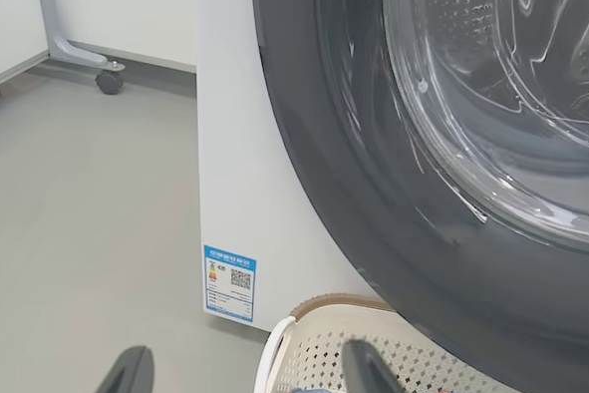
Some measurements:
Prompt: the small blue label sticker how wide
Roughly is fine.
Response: 6 cm

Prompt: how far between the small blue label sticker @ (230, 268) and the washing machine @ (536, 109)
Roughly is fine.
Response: 33 cm

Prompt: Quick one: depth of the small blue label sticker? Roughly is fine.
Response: 57 cm

